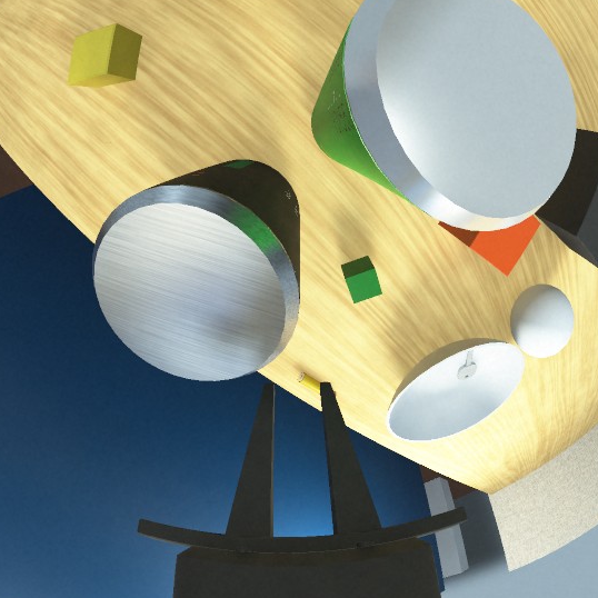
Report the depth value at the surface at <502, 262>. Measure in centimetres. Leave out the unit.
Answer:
13.9
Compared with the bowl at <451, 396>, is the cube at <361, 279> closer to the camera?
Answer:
yes
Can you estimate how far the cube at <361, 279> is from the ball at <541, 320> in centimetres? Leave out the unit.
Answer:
15.8
